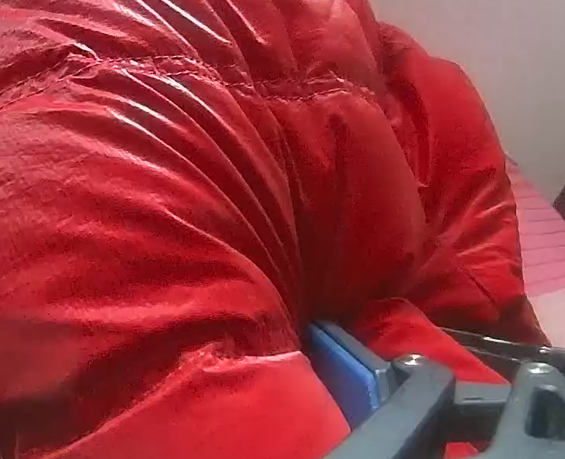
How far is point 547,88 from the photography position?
0.738m

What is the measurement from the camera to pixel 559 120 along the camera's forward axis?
0.793 m

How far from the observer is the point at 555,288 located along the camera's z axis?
0.449 metres

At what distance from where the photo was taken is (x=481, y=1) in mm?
603

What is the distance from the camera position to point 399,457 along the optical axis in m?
0.077

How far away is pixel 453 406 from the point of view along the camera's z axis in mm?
93
